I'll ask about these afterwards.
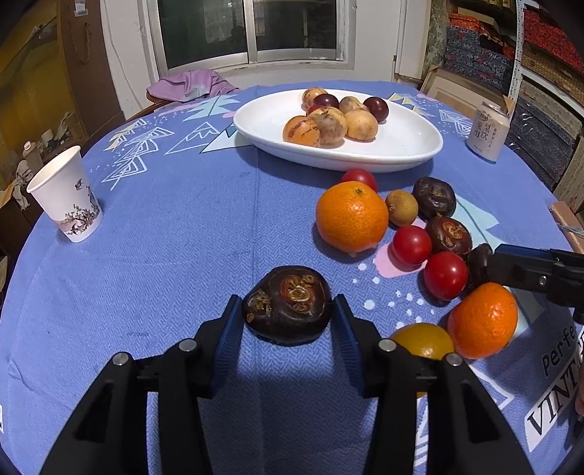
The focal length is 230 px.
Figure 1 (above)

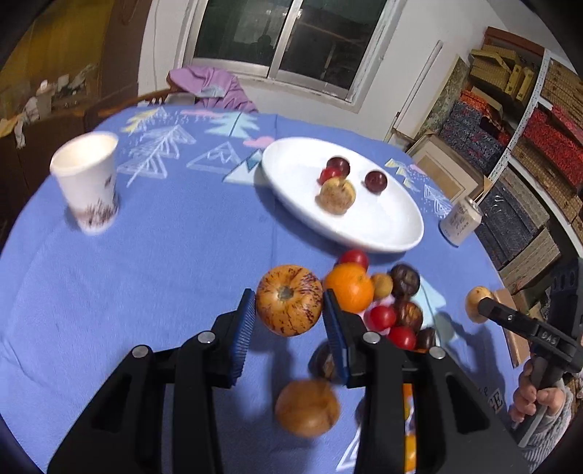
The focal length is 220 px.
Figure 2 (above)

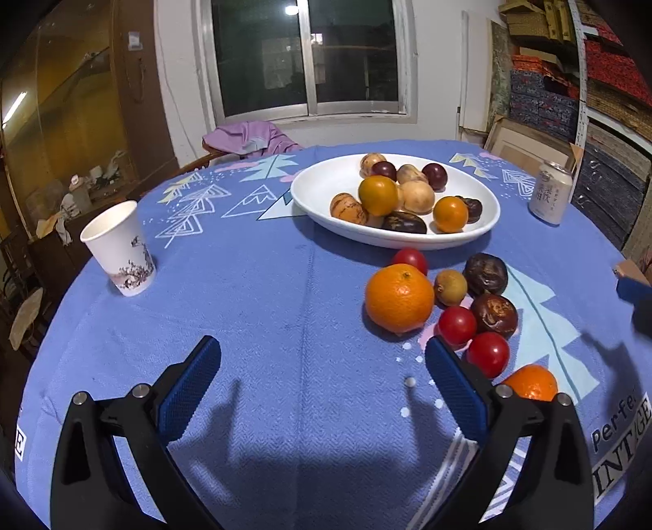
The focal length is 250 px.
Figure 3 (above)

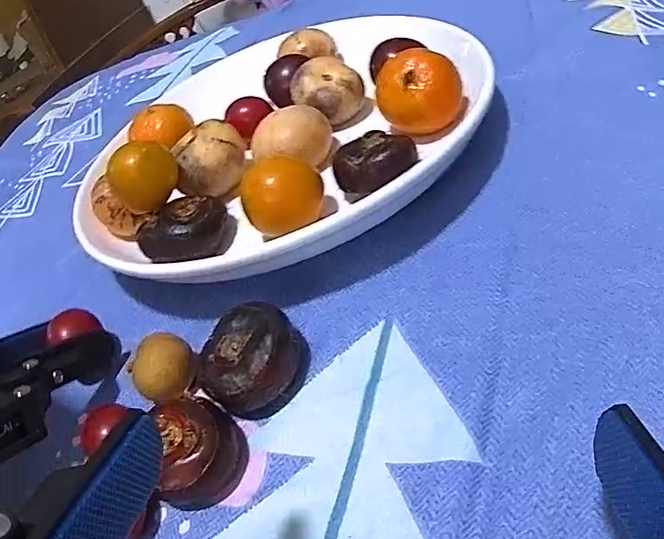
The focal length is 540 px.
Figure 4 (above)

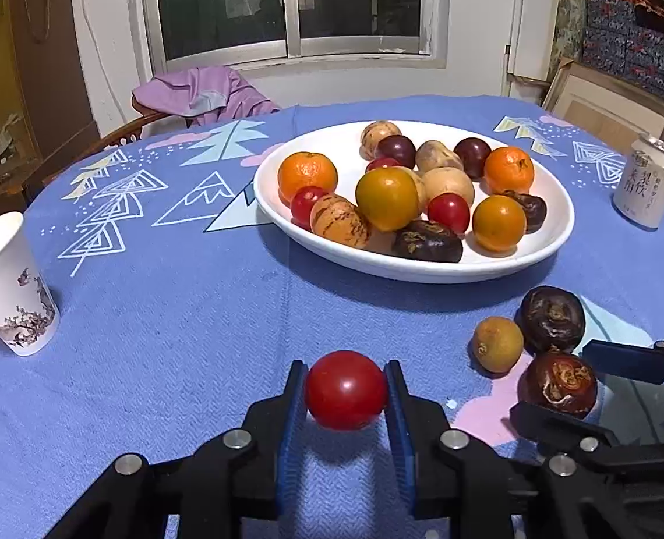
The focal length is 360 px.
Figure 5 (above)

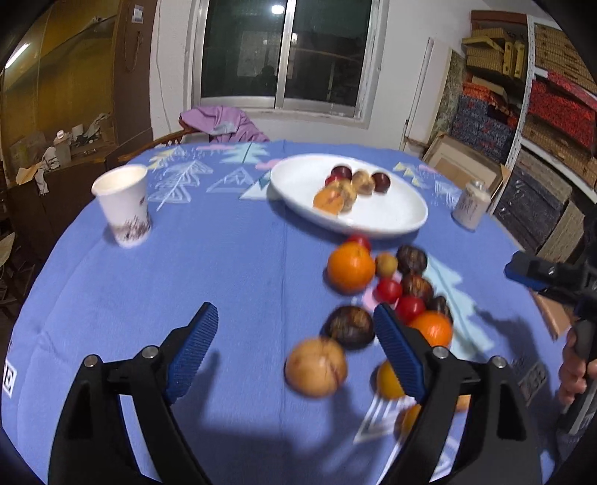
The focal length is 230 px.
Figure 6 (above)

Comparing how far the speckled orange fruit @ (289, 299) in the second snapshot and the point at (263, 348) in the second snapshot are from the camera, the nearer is the speckled orange fruit @ (289, 299) in the second snapshot.
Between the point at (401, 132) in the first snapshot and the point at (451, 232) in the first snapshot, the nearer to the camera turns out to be the point at (451, 232) in the first snapshot.
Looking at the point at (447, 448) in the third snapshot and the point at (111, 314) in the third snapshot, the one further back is the point at (111, 314) in the third snapshot.
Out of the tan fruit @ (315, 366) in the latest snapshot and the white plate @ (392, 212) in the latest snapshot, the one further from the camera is the white plate.
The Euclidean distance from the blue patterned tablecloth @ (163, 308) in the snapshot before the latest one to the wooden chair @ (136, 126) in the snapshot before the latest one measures 96.3 cm.
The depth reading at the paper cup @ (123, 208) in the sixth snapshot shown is 20.0 cm.
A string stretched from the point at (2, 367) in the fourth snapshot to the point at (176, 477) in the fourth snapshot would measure 11.6 cm.
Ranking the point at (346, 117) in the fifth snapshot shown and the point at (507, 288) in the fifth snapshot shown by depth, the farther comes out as the point at (346, 117) in the fifth snapshot shown.
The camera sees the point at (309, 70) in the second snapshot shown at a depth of 110.7 cm.
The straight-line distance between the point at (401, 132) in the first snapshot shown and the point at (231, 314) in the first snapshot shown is 31.2 cm.
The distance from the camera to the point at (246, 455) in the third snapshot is 10.8 cm.
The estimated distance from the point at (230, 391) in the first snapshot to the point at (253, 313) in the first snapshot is 4.5 cm.
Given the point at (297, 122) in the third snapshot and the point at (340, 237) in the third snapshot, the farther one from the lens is the point at (297, 122) in the third snapshot.
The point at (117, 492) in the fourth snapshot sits 9.1 cm from the camera.
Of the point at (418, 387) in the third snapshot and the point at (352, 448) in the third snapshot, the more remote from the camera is the point at (418, 387) in the third snapshot.
